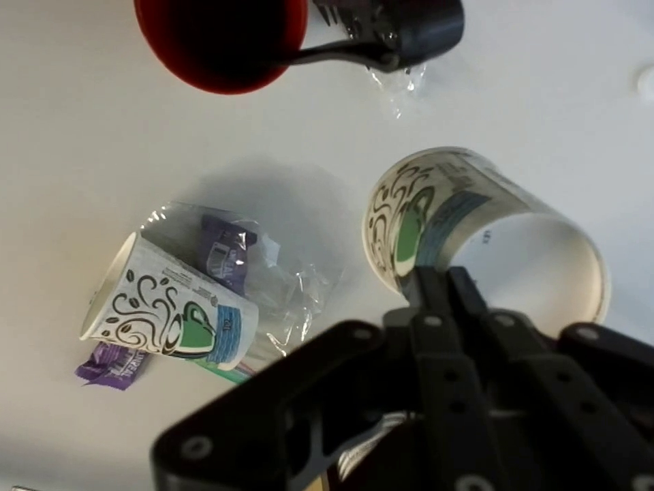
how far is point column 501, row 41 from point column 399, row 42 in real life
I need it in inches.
Approximately 11.3 in
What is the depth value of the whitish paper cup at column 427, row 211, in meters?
Approximately 0.186 m
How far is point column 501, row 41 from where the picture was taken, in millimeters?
Approximately 396 mm
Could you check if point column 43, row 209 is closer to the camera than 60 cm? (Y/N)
Y
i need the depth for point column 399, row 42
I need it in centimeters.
Approximately 15.4 cm
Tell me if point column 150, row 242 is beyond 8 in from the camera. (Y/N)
Y
